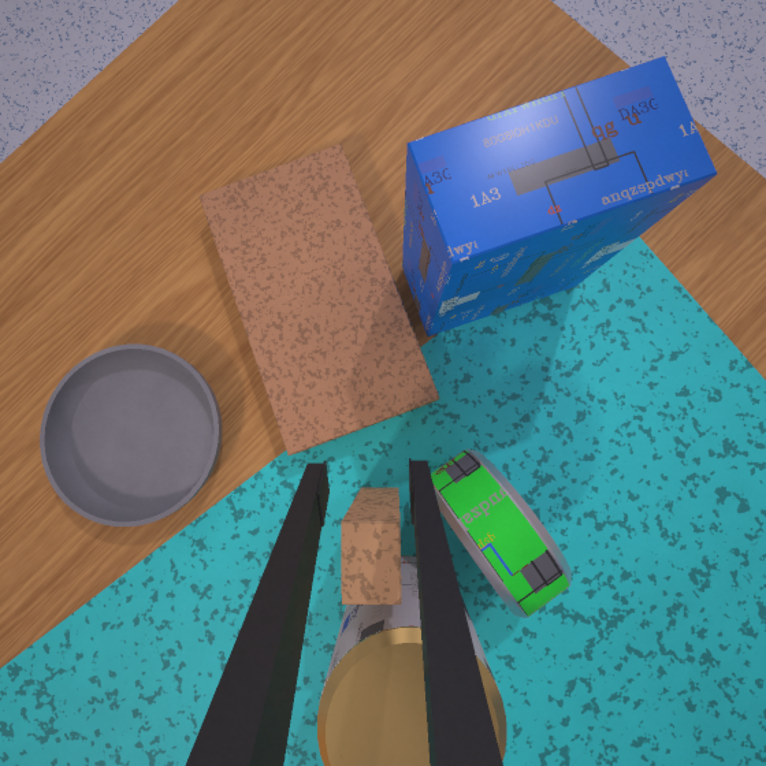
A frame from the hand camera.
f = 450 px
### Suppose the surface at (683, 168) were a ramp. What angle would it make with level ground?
~0°.

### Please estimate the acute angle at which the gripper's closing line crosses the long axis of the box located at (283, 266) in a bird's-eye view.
~71°.

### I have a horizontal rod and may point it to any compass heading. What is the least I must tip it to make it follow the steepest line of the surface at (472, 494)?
~41°.

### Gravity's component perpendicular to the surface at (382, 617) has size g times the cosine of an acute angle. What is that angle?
~90°.

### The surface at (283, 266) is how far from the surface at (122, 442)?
~15.6 centimeters.

